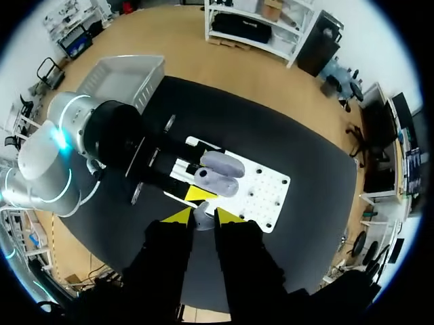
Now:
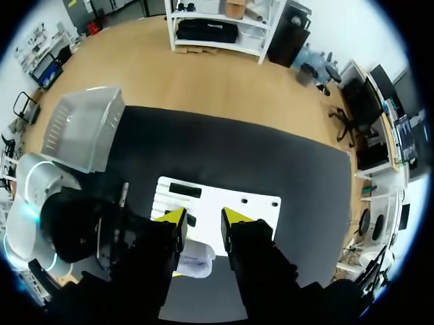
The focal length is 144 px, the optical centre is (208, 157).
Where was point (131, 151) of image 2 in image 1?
[165, 112]
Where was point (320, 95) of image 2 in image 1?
[341, 109]
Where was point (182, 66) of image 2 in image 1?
[214, 56]
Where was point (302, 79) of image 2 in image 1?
[326, 90]
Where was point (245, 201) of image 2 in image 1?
[260, 171]
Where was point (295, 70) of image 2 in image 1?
[320, 81]
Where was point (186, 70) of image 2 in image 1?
[217, 61]
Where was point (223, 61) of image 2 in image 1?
[253, 59]
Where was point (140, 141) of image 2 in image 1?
[174, 105]
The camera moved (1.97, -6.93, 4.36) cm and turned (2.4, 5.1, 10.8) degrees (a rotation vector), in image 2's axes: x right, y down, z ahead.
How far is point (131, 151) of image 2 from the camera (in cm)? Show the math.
Same point in image 1: (165, 112)
Lens distortion: too large to triangulate
Estimated depth ≈ 33.0 cm
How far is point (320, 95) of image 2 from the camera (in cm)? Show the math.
Same point in image 1: (341, 109)
Lens distortion: too large to triangulate
Estimated depth ≈ 142.6 cm
